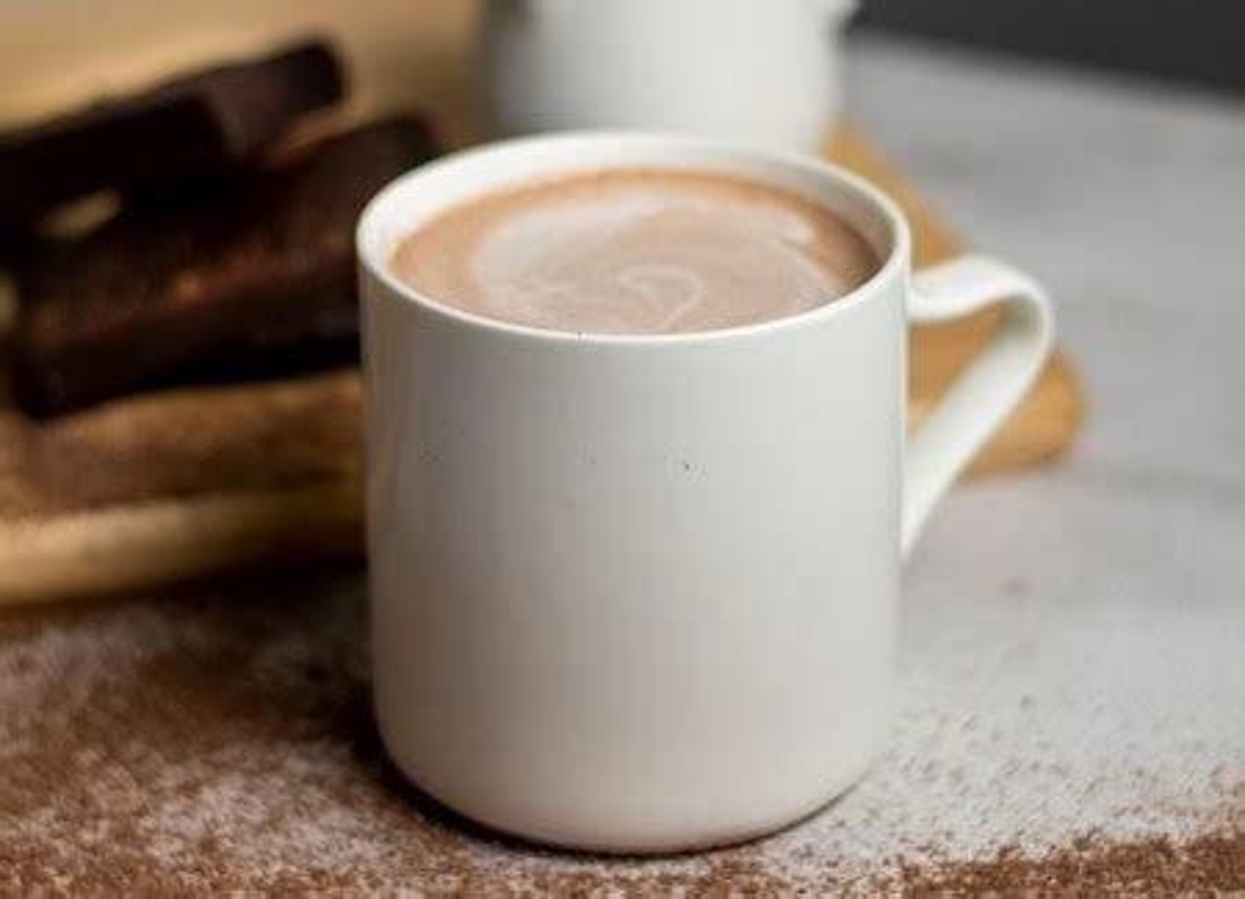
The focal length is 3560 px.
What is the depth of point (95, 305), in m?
0.631
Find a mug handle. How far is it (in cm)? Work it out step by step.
Position in the image: (980, 377)
Endpoints: (906, 554), (1005, 264)
Size in pixels = √((1005 − 906)² + (554 − 264)²) = 306 px
Physical size ≈ 4.9 cm
Depth = focal length × physical size / size in pixels = 3560 × 4.9 / 306 = 57.0 cm
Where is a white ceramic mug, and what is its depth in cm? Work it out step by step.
Position in the image: (657, 524)
Endpoints: (452, 806), (883, 197)
Size in pixels = √((883 − 452)² + (806 − 197)²) = 746 px
Physical size ≈ 11.0 cm
Depth = focal length × physical size / size in pixels = 3560 × 11.0 / 746 = 52.5 cm
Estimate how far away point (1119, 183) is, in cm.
76.9
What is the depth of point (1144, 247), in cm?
73.7
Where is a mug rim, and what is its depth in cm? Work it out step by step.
Position in the image: (643, 159)
Endpoints: (355, 230), (903, 225)
Size in pixels = √((903 − 355)² + (230 − 225)²) = 548 px
Physical size ≈ 8.4 cm
Depth = focal length × physical size / size in pixels = 3560 × 8.4 / 548 = 54.6 cm
